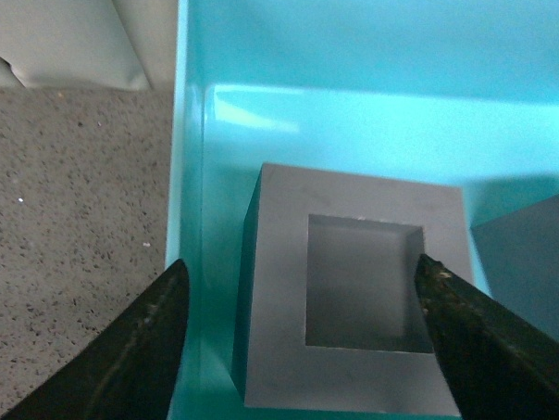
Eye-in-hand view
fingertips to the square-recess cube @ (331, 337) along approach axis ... 1.4 cm
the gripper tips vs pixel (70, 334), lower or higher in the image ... Higher
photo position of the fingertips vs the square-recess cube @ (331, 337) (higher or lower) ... Higher
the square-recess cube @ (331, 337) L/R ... Right
